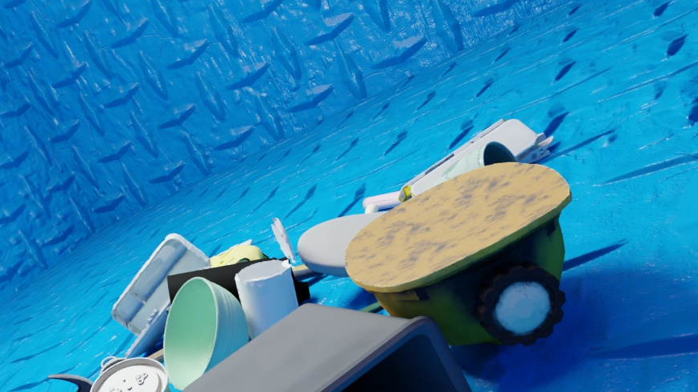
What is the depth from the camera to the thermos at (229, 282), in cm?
107.8
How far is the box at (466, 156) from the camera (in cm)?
114.2
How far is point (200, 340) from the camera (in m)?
0.943
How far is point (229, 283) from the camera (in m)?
1.144
